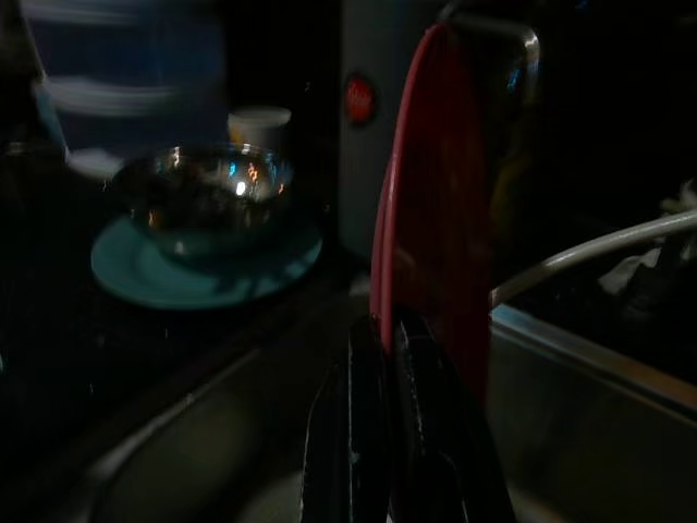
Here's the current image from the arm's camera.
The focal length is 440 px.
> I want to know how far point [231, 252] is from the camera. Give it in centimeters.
approx. 40 cm
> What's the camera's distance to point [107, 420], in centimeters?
approx. 29 cm
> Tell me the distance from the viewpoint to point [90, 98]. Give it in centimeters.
approx. 54 cm
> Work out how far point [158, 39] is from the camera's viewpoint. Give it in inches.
approx. 21 in
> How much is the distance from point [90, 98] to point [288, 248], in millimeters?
approx. 337 mm
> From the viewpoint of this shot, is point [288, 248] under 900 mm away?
yes
